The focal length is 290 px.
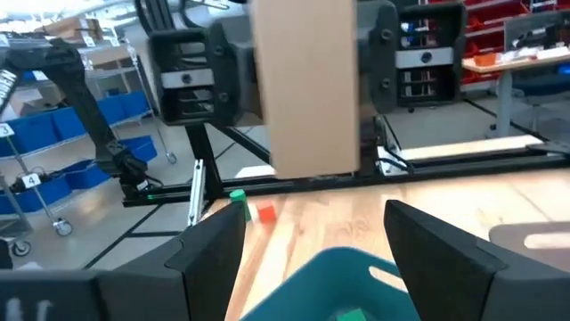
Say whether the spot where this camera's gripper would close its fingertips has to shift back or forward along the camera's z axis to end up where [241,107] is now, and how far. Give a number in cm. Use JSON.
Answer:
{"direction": "forward", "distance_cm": 4.8}

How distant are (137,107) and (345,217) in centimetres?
351.4

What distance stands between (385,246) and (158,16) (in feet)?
1.866

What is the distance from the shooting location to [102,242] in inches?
92.73

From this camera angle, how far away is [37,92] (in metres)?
2.917

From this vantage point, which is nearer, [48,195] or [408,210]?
[408,210]

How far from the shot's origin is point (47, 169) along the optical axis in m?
2.798

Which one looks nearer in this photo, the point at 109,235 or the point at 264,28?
the point at 264,28

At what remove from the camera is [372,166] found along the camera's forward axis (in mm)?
588

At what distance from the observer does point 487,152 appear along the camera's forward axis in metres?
0.581

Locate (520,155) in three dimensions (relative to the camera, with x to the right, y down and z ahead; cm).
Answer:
(44.2, -1.3, 54.0)

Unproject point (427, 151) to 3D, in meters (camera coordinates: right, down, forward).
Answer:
(0.323, -0.026, 0.662)

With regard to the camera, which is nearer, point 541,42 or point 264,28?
point 264,28

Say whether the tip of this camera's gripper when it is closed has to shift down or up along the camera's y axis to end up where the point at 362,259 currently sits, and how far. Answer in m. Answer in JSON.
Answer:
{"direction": "down", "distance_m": 0.084}

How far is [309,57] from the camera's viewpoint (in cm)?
8.7

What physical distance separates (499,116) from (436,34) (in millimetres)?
2666

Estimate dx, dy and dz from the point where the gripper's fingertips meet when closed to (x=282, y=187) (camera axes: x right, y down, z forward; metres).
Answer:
(-0.018, 0.036, 0.525)

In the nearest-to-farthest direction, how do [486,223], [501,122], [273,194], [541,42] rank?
[486,223], [273,194], [541,42], [501,122]

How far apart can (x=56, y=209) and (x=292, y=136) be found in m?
3.430

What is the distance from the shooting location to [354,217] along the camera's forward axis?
0.502m

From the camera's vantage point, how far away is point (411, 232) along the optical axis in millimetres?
86

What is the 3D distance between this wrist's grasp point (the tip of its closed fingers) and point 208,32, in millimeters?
118

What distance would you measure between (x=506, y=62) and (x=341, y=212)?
79.96 inches

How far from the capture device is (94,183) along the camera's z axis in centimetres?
291.9

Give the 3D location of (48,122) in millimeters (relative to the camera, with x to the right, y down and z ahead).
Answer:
(-2100, -353, 2525)

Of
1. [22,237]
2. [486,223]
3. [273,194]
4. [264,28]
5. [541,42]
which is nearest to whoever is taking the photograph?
[264,28]

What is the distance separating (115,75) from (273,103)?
4.068 meters
